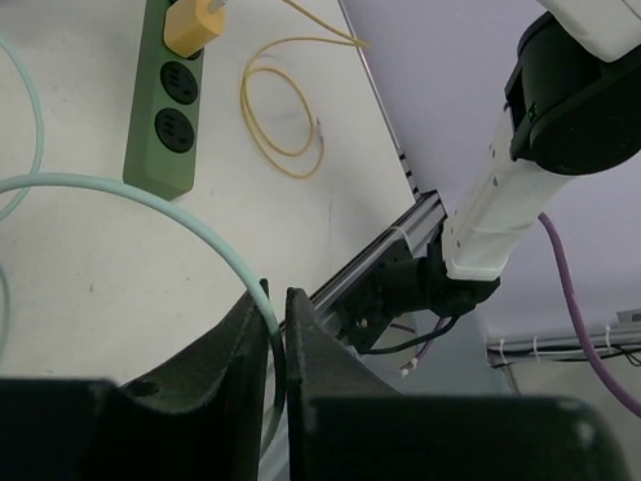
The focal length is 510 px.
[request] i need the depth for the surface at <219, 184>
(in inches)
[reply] 18.0 in.
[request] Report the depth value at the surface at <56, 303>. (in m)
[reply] 0.314 m.
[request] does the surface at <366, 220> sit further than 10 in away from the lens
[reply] Yes.
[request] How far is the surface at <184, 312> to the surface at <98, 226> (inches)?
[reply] 3.7 in.
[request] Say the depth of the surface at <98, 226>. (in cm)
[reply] 35.0 cm.
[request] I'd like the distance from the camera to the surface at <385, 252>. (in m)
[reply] 0.654 m.
